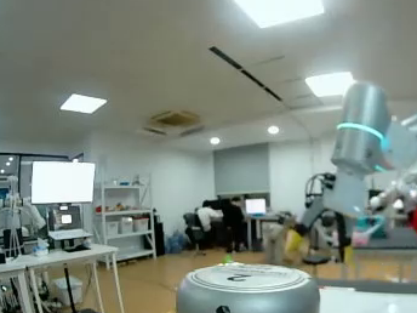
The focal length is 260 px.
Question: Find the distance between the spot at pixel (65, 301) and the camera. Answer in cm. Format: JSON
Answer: {"answer_cm": 222}

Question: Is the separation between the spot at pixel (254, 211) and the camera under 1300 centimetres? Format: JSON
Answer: {"answer": true}

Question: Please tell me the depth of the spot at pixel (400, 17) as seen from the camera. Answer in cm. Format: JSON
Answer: {"answer_cm": 160}

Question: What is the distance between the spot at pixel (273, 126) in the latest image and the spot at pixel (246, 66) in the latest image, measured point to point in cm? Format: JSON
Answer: {"answer_cm": 214}

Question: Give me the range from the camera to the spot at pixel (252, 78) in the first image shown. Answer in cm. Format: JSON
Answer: {"answer_cm": 318}

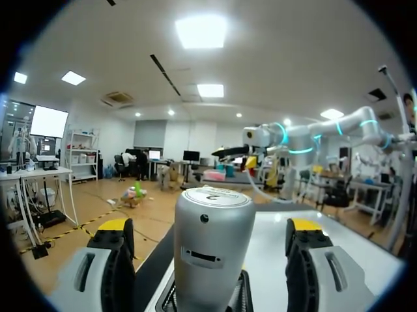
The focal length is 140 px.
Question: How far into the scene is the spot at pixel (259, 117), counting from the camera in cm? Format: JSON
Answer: {"answer_cm": 444}

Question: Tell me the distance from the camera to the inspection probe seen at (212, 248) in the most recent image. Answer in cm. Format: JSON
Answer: {"answer_cm": 6}

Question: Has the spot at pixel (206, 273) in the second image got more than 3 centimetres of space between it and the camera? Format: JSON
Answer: {"answer": true}

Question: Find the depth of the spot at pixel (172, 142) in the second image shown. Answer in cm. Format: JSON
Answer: {"answer_cm": 480}

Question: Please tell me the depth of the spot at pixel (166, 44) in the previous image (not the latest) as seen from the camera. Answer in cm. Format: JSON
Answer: {"answer_cm": 246}

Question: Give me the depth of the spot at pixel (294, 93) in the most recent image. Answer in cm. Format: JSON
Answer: {"answer_cm": 253}

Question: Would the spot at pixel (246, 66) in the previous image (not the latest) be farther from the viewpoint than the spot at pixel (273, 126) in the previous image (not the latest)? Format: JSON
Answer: {"answer": false}

